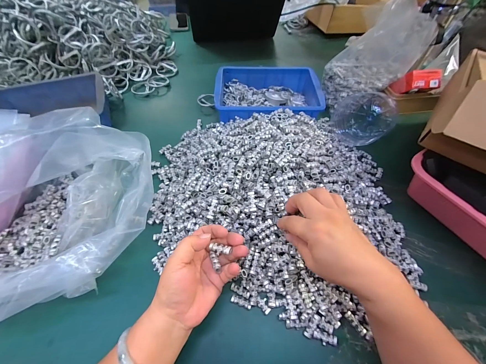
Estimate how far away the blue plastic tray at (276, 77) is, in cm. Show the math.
Edge pixels: (214, 95), (322, 89)
Real size ≈ 26.8 cm
Apparent size = sqrt((322 - 214)^2 + (95 - 89)^2) = 108 px
Focal length ≈ 220 px
Distance from the camera = focal length * real size / apparent size = 220 * 26.8 / 108 = 54.6 cm
